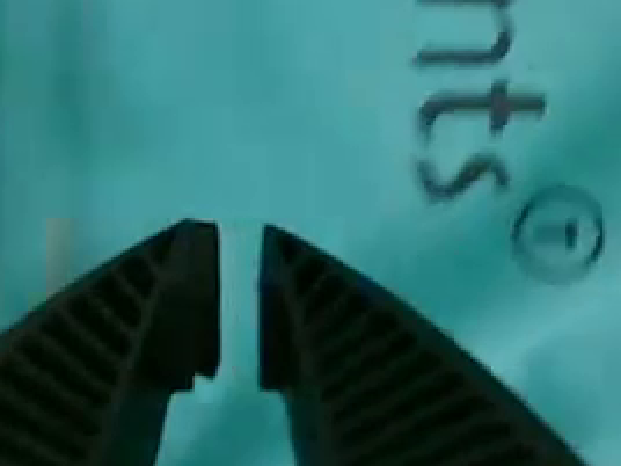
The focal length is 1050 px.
**Question:** Tell me if pixel (x=603, y=112) is beyond 4in from the camera.
**Answer:** Yes

**Question:** Let me know the depth of pixel (x=548, y=188). (in inches) A rough figure will do. Number only.
**Answer:** 6

**Question:** Camera-to-pixel (x=615, y=295) range? (in inches) A rough figure will do. Number only.
**Answer:** 7

**Question:** I'm wondering how far pixel (x=86, y=140) is from pixel (x=230, y=214). (in inches) A rough figure will do. Number only.
**Answer:** 1

